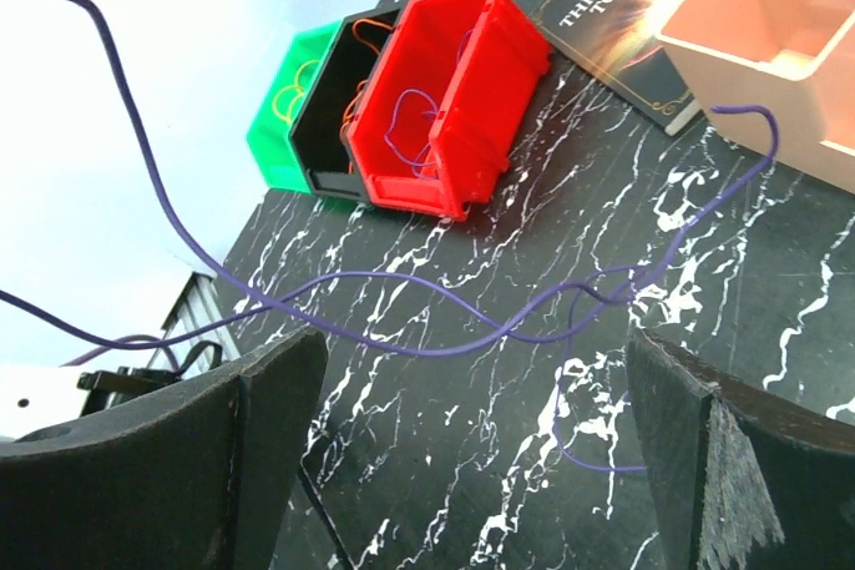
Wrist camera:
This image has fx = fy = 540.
<question>What's the straight-line gap from fingertip to the red bin at [450, 97]? Tell me briefly.</question>
<answer>Around 0.268 meters to the red bin at [450, 97].</answer>
